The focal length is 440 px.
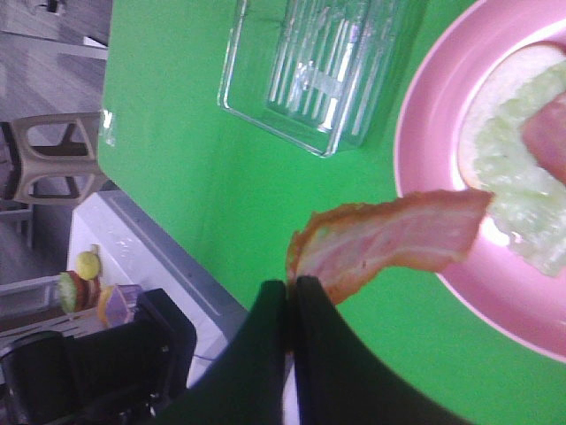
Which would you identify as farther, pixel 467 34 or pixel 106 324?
pixel 106 324

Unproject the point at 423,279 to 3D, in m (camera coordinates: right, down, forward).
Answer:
(0.103, 0.060, 0.325)

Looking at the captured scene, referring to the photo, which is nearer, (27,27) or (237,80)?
(237,80)

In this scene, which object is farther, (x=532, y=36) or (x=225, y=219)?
(x=225, y=219)

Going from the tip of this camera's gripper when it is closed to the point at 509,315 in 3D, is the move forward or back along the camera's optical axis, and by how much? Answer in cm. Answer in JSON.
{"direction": "forward", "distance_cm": 14.5}

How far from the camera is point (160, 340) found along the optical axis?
1.721 ft

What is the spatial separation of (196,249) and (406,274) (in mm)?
272

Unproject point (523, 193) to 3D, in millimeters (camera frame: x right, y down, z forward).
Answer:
(136, -2, 252)

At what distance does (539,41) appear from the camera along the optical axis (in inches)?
10.15

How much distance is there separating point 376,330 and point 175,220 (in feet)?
0.967

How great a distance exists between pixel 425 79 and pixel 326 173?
4.84 inches

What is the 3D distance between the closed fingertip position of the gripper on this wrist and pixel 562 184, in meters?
0.192

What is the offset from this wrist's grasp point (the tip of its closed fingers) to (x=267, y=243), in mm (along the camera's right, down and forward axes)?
(-16, 15, 318)

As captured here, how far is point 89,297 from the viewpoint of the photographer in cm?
125.1

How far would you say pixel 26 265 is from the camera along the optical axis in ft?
10.521

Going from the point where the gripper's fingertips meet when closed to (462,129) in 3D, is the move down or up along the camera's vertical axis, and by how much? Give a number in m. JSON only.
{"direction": "up", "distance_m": 0.074}

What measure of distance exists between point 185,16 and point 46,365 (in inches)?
15.40

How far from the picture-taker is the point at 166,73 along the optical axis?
536mm

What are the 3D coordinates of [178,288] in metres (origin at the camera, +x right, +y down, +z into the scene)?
(-0.254, 0.220, 1.072)

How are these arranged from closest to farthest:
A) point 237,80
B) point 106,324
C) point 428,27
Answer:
point 428,27 → point 237,80 → point 106,324

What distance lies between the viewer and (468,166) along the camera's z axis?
0.906 feet

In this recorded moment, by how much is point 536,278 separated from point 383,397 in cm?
24.5

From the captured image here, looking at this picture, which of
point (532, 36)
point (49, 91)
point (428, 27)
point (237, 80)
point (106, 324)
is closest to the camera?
point (532, 36)

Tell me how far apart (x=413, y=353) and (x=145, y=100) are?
0.440 meters

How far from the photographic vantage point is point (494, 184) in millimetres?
263

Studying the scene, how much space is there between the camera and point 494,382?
0.294 m

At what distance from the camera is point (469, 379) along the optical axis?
1.004ft
